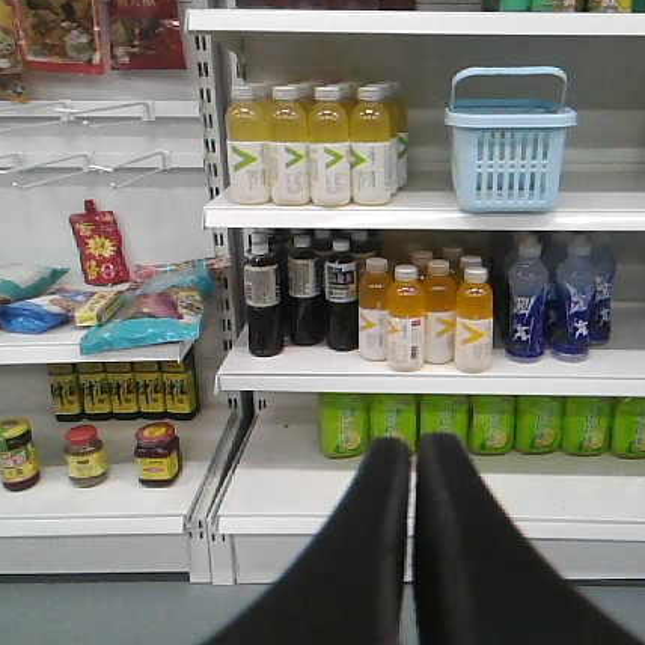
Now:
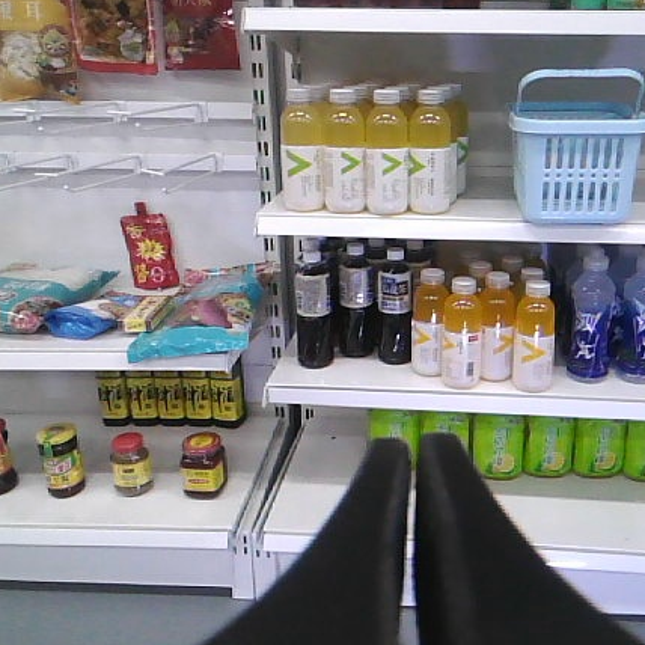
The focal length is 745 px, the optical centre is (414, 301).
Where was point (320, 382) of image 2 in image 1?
[271, 369]
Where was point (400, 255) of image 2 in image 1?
[345, 246]
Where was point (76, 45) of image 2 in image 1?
[21, 46]
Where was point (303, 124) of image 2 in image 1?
[248, 120]
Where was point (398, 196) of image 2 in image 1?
[341, 189]
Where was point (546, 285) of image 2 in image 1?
[483, 271]
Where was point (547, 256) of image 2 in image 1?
[485, 245]
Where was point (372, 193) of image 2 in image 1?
[316, 186]
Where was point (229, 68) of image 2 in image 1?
[175, 68]
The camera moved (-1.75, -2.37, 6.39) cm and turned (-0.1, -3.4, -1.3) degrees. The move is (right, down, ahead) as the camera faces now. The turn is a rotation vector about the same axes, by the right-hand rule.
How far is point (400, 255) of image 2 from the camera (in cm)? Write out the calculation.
Same point in image 1: (345, 246)
Lens distortion: small
Without the rotation = (345, 246) rotated by (0.1, 3.4, 1.3) degrees = (391, 244)
Parallax in y = 244 - 255 = -11 px
Pixels from centre = 244 - 301 = -57 px
Depth = (focal length × move down - pixels from centre × move ahead) / parallax = (745 × (-2.37) - (-57) × 6.39) / (-11) = (-1765.65 - (-364.23)) / (-11) = -1401.42 / (-11) = 127.4 cm
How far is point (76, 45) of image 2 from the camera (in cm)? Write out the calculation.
Same point in image 1: (21, 46)
Lens distortion: small
Without the rotation = (21, 46) rotated by (0.1, 3.4, 1.3) degrees = (81, 44)
Parallax in x = 81 - 76 = 5 px, too small to triangulate
Depth ≈ 133.8 cm
